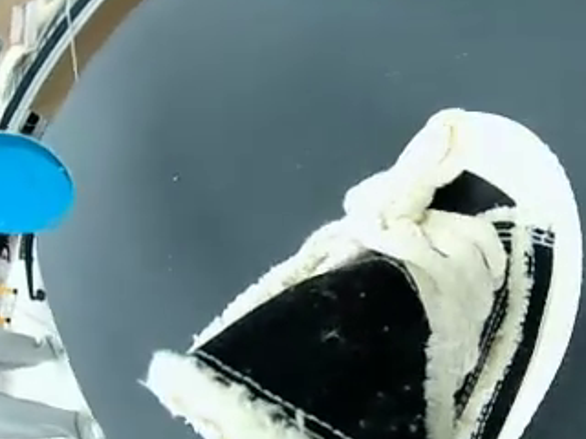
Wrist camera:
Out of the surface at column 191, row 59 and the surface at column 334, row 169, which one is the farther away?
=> the surface at column 191, row 59
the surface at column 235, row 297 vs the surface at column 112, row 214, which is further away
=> the surface at column 112, row 214
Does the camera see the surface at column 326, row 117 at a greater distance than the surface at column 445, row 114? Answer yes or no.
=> yes
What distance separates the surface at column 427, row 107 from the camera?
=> 0.230 m
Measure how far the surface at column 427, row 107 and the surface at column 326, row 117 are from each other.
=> 0.068 m
